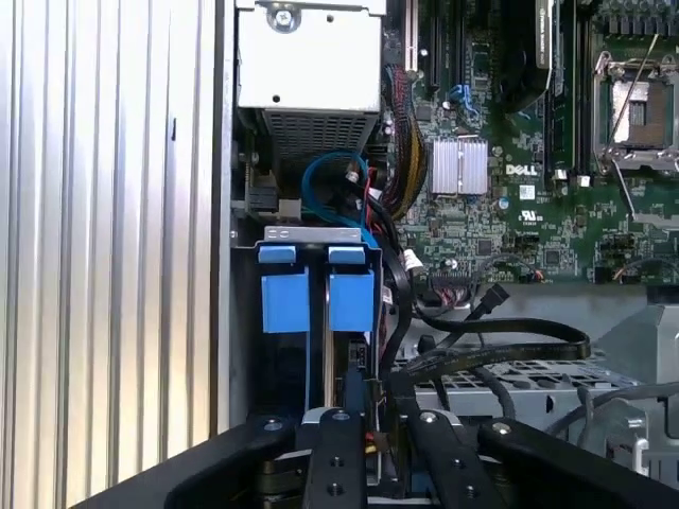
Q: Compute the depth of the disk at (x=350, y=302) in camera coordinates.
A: ~191 mm
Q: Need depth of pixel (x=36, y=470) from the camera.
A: ~325 mm
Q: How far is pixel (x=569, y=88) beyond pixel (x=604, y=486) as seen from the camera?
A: ~231 mm
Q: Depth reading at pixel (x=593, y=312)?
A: ~355 mm
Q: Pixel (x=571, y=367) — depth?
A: ~312 mm
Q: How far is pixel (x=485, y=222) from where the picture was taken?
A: ~335 mm
